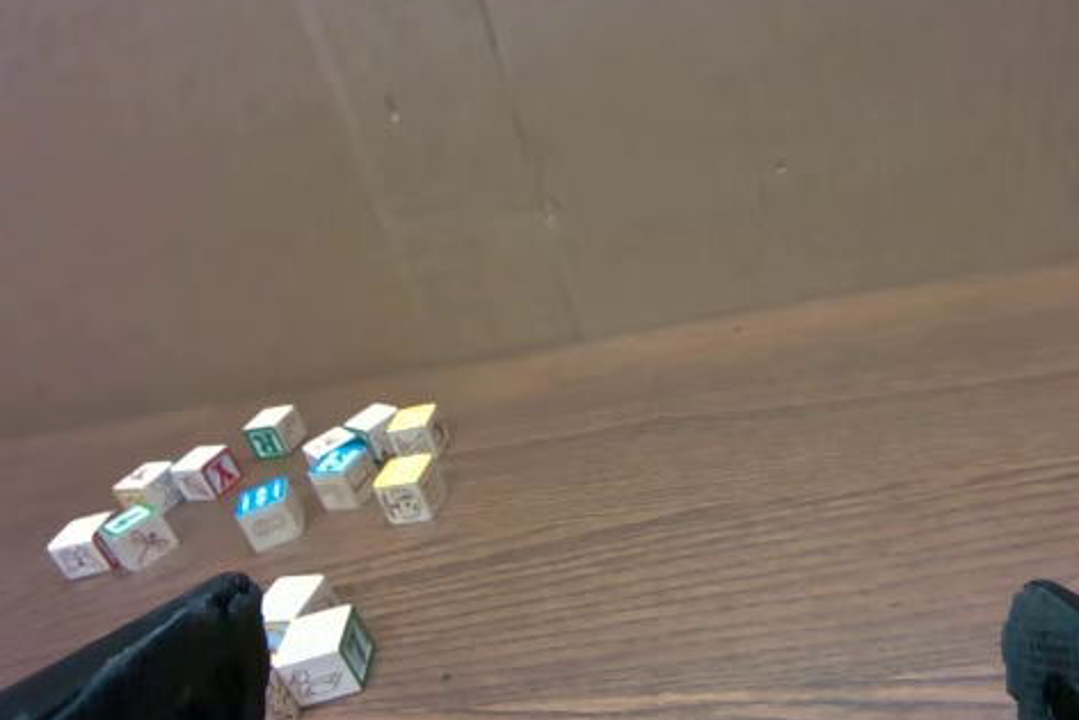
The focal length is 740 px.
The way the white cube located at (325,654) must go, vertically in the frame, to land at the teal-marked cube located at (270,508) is up.
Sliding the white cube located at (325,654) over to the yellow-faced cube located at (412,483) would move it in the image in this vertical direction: up.
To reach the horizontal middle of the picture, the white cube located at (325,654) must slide right.
